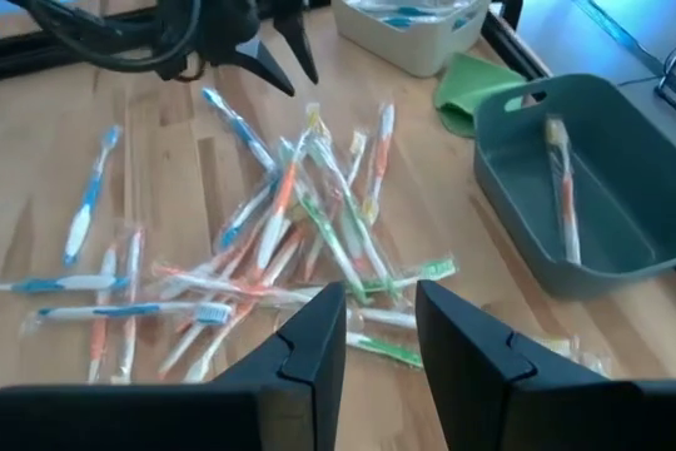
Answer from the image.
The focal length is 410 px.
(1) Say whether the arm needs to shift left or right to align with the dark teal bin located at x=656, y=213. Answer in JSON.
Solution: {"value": "right"}
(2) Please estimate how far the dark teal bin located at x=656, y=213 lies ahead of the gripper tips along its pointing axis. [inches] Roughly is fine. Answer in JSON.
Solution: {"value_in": 10}
